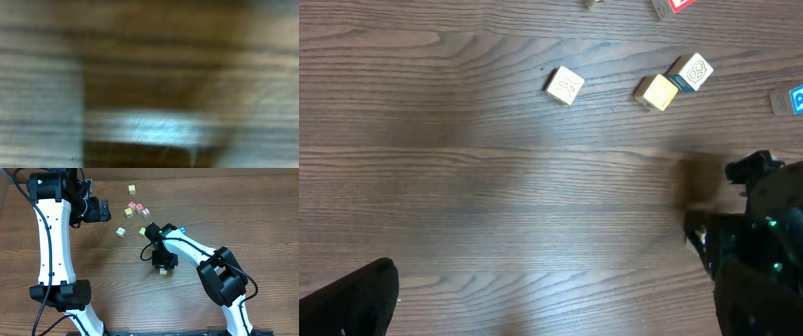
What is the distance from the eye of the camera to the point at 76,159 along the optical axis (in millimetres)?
87

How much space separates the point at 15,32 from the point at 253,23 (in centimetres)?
5.2

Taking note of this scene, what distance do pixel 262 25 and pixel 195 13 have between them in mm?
14

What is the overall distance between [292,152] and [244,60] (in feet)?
0.109

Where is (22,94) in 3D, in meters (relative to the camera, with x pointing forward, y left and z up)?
(0.075, 0.033, -0.003)

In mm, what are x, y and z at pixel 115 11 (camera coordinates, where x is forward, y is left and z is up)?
(63, 7, 15)

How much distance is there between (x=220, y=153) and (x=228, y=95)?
0.066ft

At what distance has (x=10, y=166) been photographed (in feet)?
0.296

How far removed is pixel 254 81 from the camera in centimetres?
7.0

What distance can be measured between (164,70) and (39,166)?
2.01 inches

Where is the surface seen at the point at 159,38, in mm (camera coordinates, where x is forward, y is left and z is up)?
(66, -2, 10)

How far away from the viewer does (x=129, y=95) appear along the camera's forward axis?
0.243ft

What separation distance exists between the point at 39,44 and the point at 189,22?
3.4 centimetres

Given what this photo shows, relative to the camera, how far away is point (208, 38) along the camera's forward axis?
2.58 inches

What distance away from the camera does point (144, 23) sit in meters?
0.064

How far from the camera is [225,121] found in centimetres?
7.7

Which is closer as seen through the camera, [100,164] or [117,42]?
[117,42]

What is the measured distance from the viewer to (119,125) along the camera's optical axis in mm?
79

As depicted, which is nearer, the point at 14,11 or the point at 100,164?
the point at 14,11

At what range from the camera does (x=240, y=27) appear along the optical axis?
0.064m
